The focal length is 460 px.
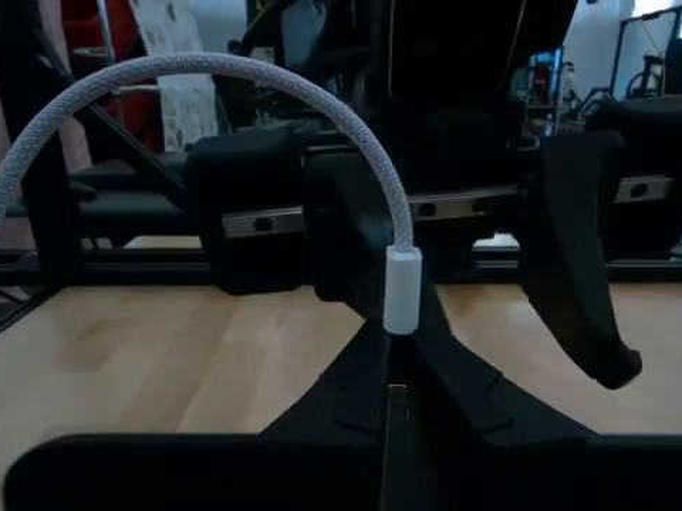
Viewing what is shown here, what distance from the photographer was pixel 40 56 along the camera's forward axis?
1.376ft

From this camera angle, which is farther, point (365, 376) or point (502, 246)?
point (502, 246)

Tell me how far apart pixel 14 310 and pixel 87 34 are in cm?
173.5

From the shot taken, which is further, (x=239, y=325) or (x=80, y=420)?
(x=239, y=325)

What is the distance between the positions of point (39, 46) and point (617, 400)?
1.842 feet

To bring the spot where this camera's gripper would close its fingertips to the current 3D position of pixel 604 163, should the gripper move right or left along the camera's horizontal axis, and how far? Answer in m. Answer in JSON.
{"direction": "right", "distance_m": 0.076}

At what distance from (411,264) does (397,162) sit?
82mm

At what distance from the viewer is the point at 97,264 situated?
524 mm

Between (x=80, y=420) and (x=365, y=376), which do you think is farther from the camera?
(x=80, y=420)

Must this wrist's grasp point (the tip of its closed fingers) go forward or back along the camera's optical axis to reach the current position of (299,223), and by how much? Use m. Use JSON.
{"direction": "forward", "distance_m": 0.064}

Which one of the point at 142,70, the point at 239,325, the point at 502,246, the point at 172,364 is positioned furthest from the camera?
the point at 502,246

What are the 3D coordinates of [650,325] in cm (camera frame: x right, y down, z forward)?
(28.9, 6.6, 42.0)

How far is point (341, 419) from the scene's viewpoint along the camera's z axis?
59 mm

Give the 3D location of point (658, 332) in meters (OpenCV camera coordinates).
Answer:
(0.287, 0.070, 0.406)

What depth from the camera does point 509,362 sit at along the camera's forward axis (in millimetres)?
367

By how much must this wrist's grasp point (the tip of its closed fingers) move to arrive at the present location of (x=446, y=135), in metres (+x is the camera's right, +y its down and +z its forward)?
(0.026, -0.063, 0.056)

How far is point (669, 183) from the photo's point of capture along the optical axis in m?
0.172

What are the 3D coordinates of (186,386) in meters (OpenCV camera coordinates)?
(-0.114, 0.098, 0.341)

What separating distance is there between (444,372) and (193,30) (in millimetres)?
2738

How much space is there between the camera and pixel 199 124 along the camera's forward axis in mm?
2455

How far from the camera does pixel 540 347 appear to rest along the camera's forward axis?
0.389 metres

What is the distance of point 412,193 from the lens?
16.9 centimetres

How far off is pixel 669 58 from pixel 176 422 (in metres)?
4.588

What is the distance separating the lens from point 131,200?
83.4 centimetres

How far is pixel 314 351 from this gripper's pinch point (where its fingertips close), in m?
0.285

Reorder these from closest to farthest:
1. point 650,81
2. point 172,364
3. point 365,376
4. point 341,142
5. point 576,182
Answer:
point 365,376
point 576,182
point 341,142
point 172,364
point 650,81

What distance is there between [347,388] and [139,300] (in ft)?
1.514
